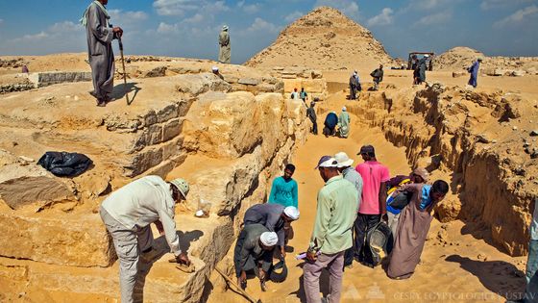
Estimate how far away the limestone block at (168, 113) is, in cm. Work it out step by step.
Edge pixels: (157, 116), (177, 108)
Physical span ≈ 32.1 cm
Span in the image = sqrt((177 - 157)^2 + (116 - 108)^2) = 22 px
Focal length ≈ 360 px
Distance from the camera = focal length * physical span / span in the image = 360 * 32.1 / 22 = 525.3 cm
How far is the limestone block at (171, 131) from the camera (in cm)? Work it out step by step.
Edge pixels: (183, 118), (162, 141)
Physical span ≈ 44.8 cm
Span in the image = sqrt((183 - 162)^2 + (141 - 118)^2) = 31 px
Distance from the camera = focal length * physical span / span in the image = 360 * 44.8 / 31 = 520.3 cm
